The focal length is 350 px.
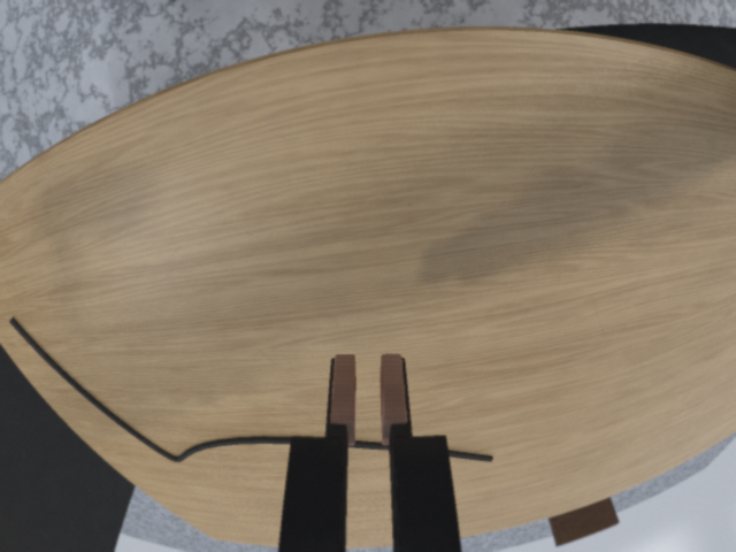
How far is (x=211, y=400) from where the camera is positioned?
230 millimetres

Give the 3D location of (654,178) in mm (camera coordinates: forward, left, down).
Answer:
(142, -156, -53)

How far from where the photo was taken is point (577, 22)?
0.591 m

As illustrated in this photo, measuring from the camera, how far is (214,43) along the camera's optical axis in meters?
0.628

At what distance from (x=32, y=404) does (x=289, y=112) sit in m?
0.678

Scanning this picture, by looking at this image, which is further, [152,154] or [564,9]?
[564,9]

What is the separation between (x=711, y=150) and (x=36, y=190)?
399 mm

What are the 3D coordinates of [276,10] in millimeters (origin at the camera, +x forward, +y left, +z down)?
(600, 199, -578)

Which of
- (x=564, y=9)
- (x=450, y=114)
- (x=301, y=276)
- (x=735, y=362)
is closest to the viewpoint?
(x=450, y=114)

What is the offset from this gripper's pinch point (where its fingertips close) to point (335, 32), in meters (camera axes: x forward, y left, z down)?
(0.494, 0.071, -0.565)

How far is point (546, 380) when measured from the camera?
22.5 cm

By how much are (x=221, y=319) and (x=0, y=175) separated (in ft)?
4.539

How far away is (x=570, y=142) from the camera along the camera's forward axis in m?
0.135

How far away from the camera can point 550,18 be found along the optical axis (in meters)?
0.596

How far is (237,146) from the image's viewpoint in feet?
0.448

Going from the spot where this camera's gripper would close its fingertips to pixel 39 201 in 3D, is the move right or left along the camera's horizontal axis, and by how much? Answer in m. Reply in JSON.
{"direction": "left", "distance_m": 0.194}

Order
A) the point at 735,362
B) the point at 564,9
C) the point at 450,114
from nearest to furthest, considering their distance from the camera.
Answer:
the point at 450,114 → the point at 735,362 → the point at 564,9

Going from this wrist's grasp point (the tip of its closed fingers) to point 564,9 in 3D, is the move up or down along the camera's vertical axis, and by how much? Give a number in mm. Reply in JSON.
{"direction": "up", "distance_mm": 672}

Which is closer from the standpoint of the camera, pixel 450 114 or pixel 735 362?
pixel 450 114

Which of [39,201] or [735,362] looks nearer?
[39,201]

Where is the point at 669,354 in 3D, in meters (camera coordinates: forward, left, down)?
(0.223, -0.264, 0.069)

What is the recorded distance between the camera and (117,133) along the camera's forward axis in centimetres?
12.8

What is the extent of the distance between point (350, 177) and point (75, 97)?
104.3 cm

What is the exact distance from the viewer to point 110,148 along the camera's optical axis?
13.1cm

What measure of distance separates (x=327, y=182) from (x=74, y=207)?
0.477 ft

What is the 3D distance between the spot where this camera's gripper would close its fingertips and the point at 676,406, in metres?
0.401

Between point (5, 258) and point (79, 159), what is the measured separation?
0.424 feet
